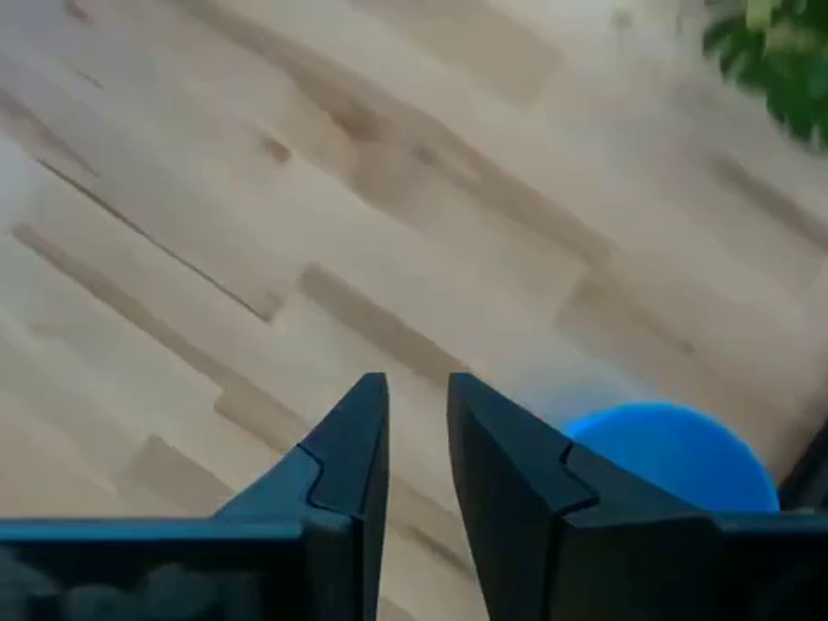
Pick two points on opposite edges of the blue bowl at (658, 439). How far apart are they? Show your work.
True size ≈ 8.8 cm
Edges: (602, 410), (777, 498)
Size in pixels = √((777 - 602)² + (498 - 410)²) = 196 px
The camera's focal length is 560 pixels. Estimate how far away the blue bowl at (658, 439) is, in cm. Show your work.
Depth = focal length · true size / size in pixels = 560 · 8.8 / 196 = 25.1 cm
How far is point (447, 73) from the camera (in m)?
0.312
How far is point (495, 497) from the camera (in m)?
0.081
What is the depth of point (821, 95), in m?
0.266
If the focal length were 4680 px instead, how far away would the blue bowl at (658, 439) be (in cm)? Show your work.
Depth = focal length · true size / size in pixels = 4680 · 8.8 / 196 = 210.1 cm
